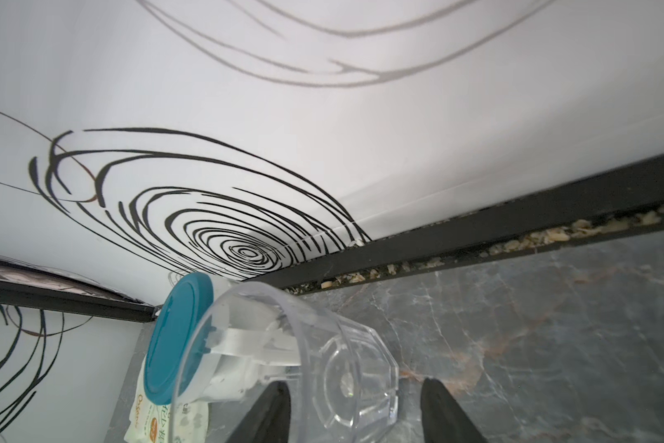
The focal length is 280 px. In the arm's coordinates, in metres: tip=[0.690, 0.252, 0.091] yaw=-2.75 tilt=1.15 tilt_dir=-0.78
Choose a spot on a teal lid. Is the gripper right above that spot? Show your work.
Teal lid: at (191, 296)
Spot straight below the gripper: (445, 397)
Gap right in the picture ≈ -0.136 m
Gap up in the picture ≈ 0.061 m
Picture right, in the arm's axes = (cos(yaw), sin(yaw)) = (cos(-2.75), sin(-2.75)) = (-0.924, -0.382)
Picture up, in the arm's axes = (-sin(yaw), cos(yaw)) = (0.382, -0.924)
Move = gap right * picture right + gap up * picture up = -0.136 * (-0.924, -0.382) + 0.061 * (0.382, -0.924) = (0.149, -0.004) m
New position = tip + move = (0.690, 0.252) + (0.149, -0.004) = (0.839, 0.248) m
Distance to move = sqrt(0.149^2 + (-0.004)^2) = 0.149 m
Lined up (within 0.02 m)? 0.149 >= 0.02, so no
